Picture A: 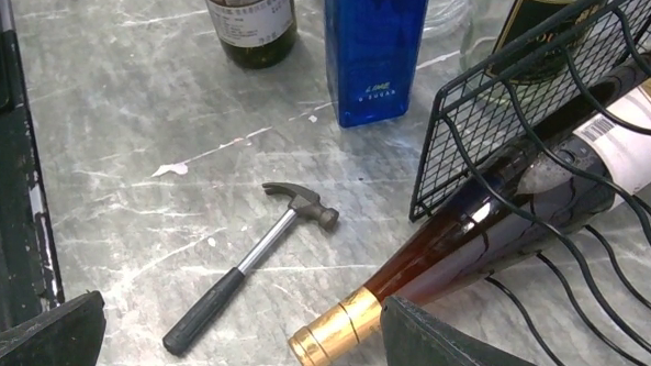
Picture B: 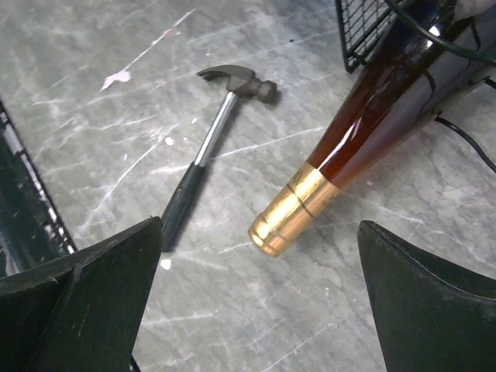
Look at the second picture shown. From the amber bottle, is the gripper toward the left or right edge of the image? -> Left.
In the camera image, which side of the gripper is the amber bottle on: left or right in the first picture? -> Right.
